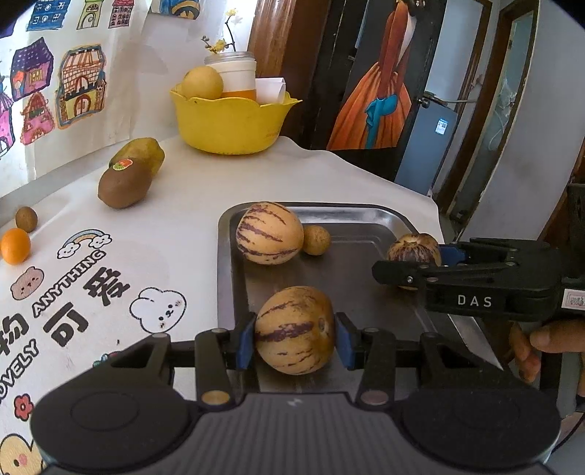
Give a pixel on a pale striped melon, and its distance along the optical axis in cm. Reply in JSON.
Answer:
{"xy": [294, 330], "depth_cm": 12.3}

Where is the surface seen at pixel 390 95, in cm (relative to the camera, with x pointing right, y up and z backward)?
(37.4, 61.7, -88.4)

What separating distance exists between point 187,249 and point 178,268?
2.4cm

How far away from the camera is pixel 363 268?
239 millimetres

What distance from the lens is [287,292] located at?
0.141m

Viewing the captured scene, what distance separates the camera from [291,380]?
14.8 cm

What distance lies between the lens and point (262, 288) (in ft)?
0.663

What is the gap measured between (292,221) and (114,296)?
146 mm

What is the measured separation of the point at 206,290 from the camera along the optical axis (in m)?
0.191

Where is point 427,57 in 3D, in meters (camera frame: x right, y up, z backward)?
(0.622, 0.914, -0.908)

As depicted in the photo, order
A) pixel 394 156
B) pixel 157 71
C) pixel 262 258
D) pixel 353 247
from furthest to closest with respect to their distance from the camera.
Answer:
pixel 394 156 > pixel 157 71 > pixel 353 247 > pixel 262 258

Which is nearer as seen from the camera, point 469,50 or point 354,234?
point 354,234

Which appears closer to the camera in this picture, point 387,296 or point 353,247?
point 387,296

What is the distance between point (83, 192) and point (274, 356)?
30.2cm

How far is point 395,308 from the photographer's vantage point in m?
0.207

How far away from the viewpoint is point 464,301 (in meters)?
0.129

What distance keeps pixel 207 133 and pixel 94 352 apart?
0.318 m

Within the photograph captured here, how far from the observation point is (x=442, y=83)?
1.622 metres
